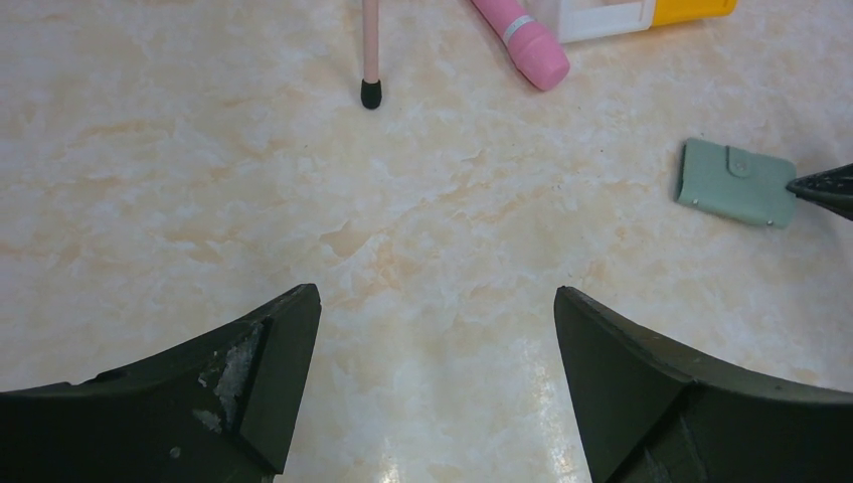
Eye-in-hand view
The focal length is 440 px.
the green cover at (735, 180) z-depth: 429 mm
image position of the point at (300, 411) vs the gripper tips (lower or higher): lower
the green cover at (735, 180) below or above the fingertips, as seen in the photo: above
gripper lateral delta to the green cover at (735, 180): 301 mm right
